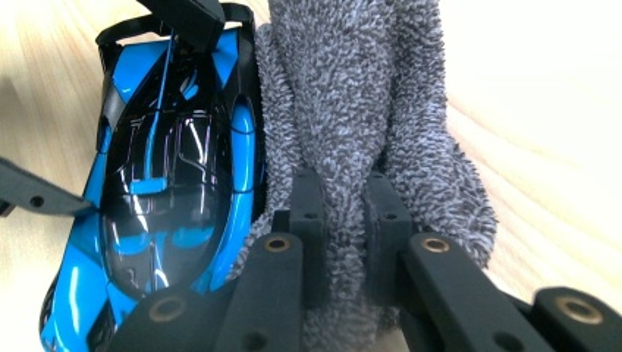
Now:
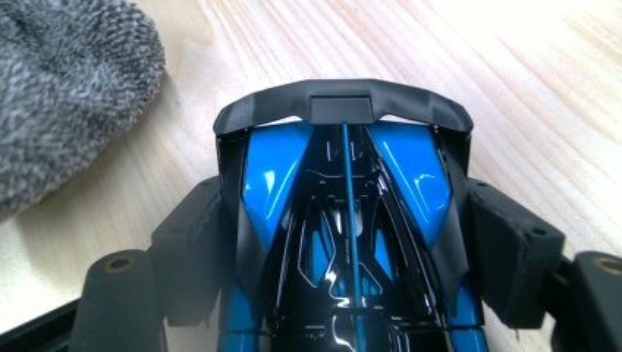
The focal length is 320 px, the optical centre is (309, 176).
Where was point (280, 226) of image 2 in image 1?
[135, 93]
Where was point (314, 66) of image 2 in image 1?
hidden
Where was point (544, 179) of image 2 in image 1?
hidden
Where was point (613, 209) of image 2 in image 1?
hidden
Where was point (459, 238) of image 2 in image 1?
[243, 92]
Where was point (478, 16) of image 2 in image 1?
out of view
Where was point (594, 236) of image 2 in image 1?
hidden
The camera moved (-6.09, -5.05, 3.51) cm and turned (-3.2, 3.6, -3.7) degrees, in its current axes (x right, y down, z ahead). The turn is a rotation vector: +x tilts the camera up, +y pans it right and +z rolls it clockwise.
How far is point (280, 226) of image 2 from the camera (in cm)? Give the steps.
Match in image 1: (135, 93)
Lens distortion: small
With the camera's turn undone = (135, 93) rotated by (3.2, -3.6, 3.7) degrees = (111, 58)
Shift in x = 111 - 280 = -169 px
Pixels from centre = 111 - 309 = -198 px
Depth = (focal length · move right - pixels from centre · move ahead) / shift = (320 · (-6.09) - (-198) · 3.51) / (-169) = (-1948.8 - (-694.98)) / (-169) = -1253.82 / (-169) = 7.4 cm
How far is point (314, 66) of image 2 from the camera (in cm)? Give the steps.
Match in image 1: hidden, so can't triangulate
Depth by eye ≈ 13.7 cm
